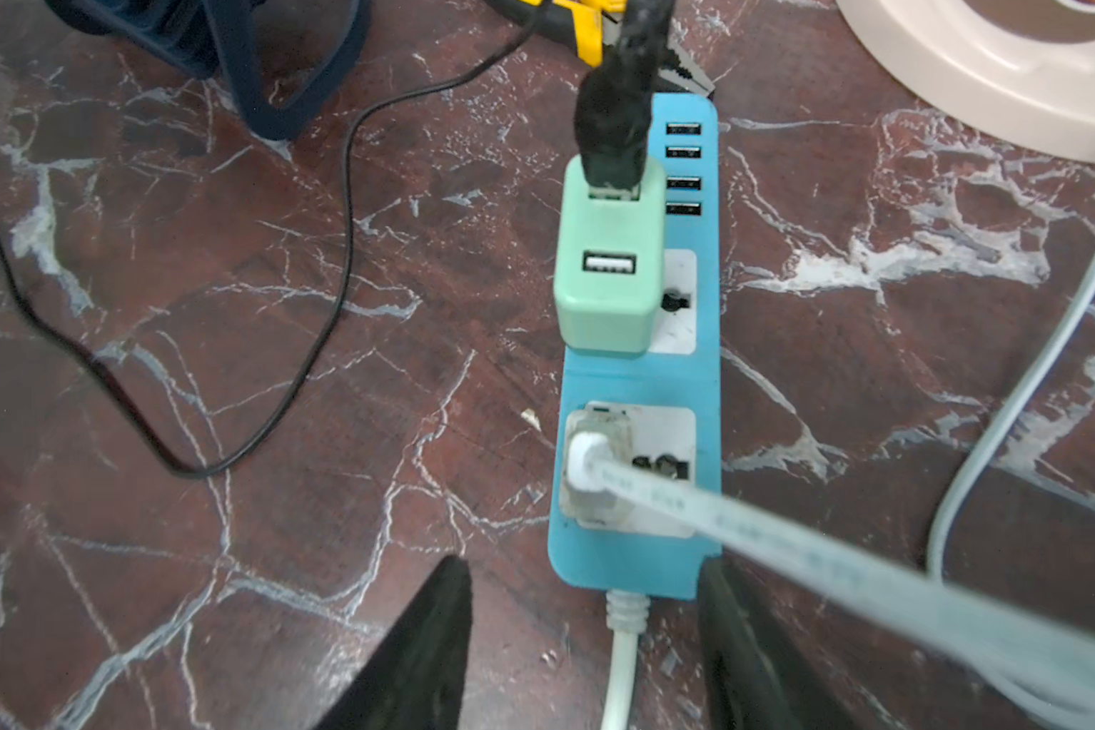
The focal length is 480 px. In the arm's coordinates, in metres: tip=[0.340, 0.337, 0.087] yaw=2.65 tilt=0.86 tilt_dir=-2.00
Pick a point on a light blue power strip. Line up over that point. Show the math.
Light blue power strip: pixel (596, 557)
Where the gripper would land: (594, 562)
Gap right in the picture ≈ 0.000 m
Gap up in the picture ≈ 0.001 m
Picture right, in the arm's axes = (cos(yaw), sin(yaw)) = (cos(2.65), sin(2.65)) = (-0.882, 0.472)
Picture up, in the arm's axes = (-sin(yaw), cos(yaw)) = (-0.472, -0.882)
Move = gap right × picture right + gap up × picture up = 0.000 × (-0.882, 0.472) + 0.001 × (-0.472, -0.882) = (0.000, -0.001) m
Goal = tip + move = (0.340, 0.337) + (0.000, -0.001) = (0.340, 0.336) m
Distance to move = √(0.000² + (-0.001)²) = 0.001 m
Lined up before moving (within 0.02 m)? 0.001 < 0.02, so yes
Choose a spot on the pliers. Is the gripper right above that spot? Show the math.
Pliers: pixel (582, 25)
Where the gripper would land: (594, 562)
Gap right in the picture ≈ -0.006 m
Gap up in the picture ≈ 0.201 m
Picture right, in the arm's axes = (cos(yaw), sin(yaw)) = (cos(2.65), sin(2.65)) = (-0.882, 0.472)
Picture up, in the arm's axes = (-sin(yaw), cos(yaw)) = (-0.472, -0.882)
Move = gap right × picture right + gap up × picture up = -0.006 × (-0.882, 0.472) + 0.201 × (-0.472, -0.882) = (-0.090, -0.180) m
Goal = tip + move = (0.340, 0.337) + (-0.090, -0.180) = (0.250, 0.157) m
Distance to move = √((-0.090)² + (-0.180)²) = 0.201 m
Lined up (within 0.02 m)? 0.201 ≥ 0.02, so no
